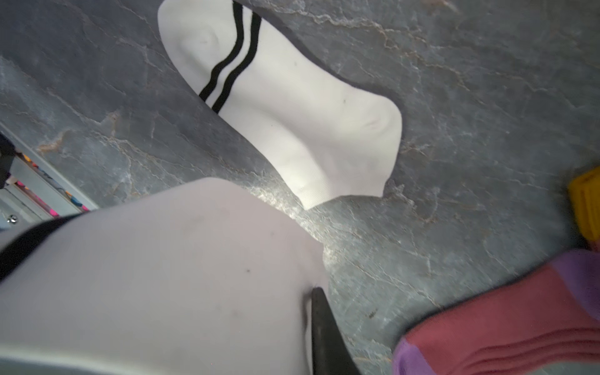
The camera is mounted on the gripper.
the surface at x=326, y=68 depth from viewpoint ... 152 mm
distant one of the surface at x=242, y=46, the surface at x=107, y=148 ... The surface at x=107, y=148
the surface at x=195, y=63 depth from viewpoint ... 165 mm
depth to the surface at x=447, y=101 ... 145 mm
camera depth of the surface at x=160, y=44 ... 166 mm
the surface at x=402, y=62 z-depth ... 144 mm
